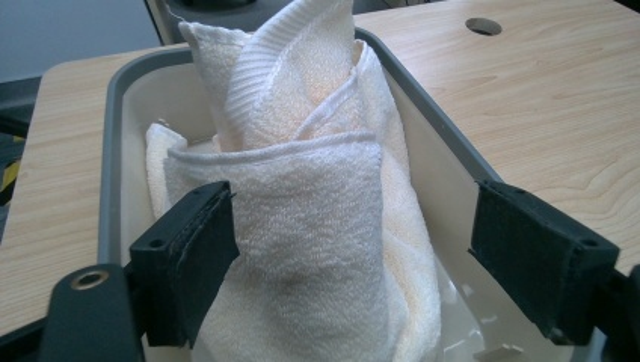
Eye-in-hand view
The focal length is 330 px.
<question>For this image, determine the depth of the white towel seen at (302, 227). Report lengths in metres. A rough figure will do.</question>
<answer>0.12 metres</answer>
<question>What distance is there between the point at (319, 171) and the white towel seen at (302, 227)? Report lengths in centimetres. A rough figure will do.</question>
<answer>2 centimetres</answer>
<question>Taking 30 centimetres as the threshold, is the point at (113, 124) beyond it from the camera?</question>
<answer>No</answer>
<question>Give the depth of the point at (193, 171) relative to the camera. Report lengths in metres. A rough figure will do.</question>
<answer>0.12 metres</answer>
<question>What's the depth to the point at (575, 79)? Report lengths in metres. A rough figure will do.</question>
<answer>0.38 metres</answer>
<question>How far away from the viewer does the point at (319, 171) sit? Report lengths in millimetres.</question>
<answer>116 millimetres</answer>
